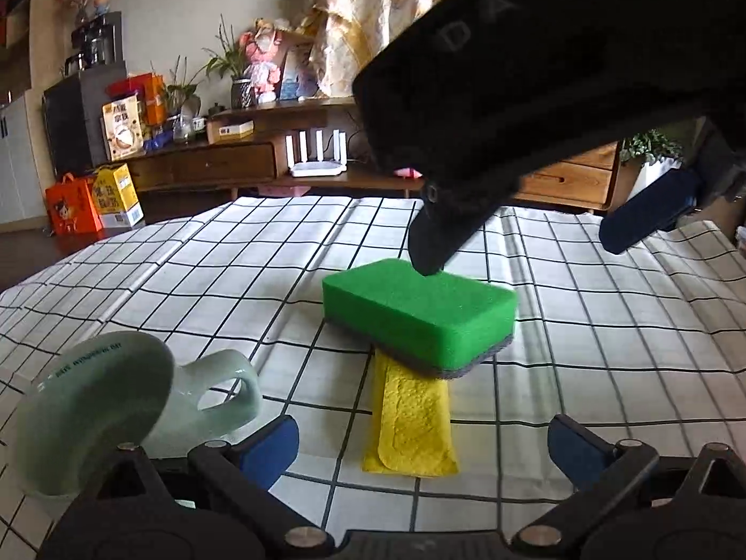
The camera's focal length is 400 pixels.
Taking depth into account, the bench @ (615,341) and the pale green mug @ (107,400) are 29.6 cm apart.
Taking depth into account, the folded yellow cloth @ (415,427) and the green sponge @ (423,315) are 5.4 cm apart.
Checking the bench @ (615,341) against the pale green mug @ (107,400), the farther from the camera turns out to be the bench.
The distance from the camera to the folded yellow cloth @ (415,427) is 17.4 cm.
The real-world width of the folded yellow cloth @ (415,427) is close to 3.6 cm.
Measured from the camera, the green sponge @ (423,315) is 19.3 cm away.
